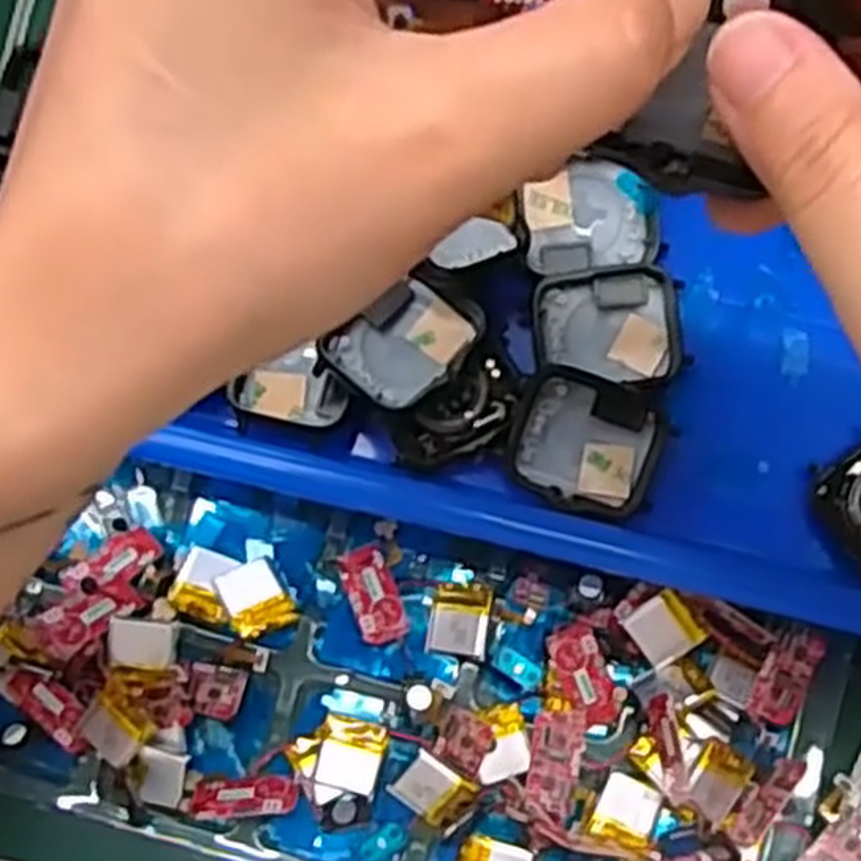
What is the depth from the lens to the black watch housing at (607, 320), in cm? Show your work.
Edge pixels: (533, 326), (680, 326)
Actual size across the view: about 4.3 cm
Apparent size = 680 - 533 = 147 px
Focal length: about 1100 px
Distance from the camera = focal length * actual size / apparent size = 1100 * 4.3 / 147 = 32.2 cm
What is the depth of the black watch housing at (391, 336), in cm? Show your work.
Edge pixels: (352, 391), (468, 301)
Actual size across the view: about 4.1 cm
Apparent size = sqrt((468 - 352)^2 + (391 - 301)^2) = 147 px
Distance from the camera = focal length * actual size / apparent size = 1100 * 4.1 / 147 = 30.7 cm
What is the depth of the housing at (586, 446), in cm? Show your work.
Edge pixels: (514, 424), (658, 463)
Actual size across the view: about 4.3 cm
Apparent size = sqrt((658 - 514)^2 + (463 - 424)^2) = 149 px
Distance from the camera = focal length * actual size / apparent size = 1100 * 4.3 / 149 = 31.7 cm
